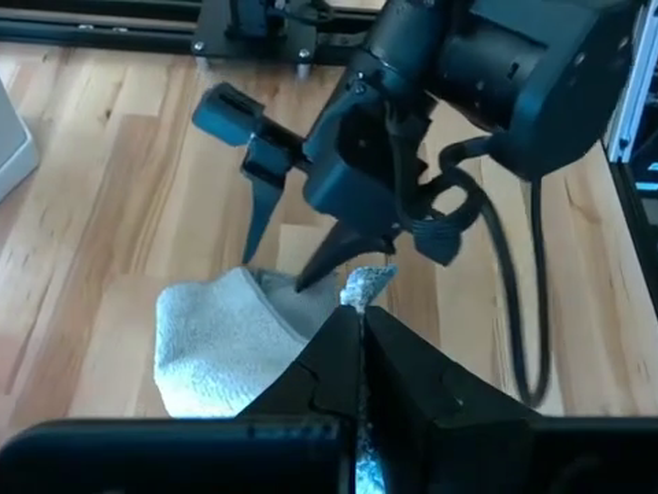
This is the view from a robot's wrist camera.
(1) which one is more distant the spot at pixel (470, 40) or the spot at pixel (337, 63)
Options: the spot at pixel (470, 40) | the spot at pixel (337, 63)
Solution: the spot at pixel (337, 63)
(2) closer one? the spot at pixel (632, 313) / the spot at pixel (176, 65)
Options: the spot at pixel (632, 313) | the spot at pixel (176, 65)
Solution: the spot at pixel (632, 313)
(3) Next, the distance between the spot at pixel (21, 50) and the spot at pixel (550, 257).
Options: 220.6 inches | 22.3 inches | 102.8 inches | 47.9 inches
Solution: 22.3 inches
(4) Which would the camera see as farther away: the spot at pixel (21, 50) or the spot at pixel (285, 393)?
Options: the spot at pixel (21, 50) | the spot at pixel (285, 393)
Solution: the spot at pixel (21, 50)
(5) What's the z-distance of the spot at pixel (550, 257) from the camera?
Options: 15.2 inches | 28.1 inches
Solution: 15.2 inches
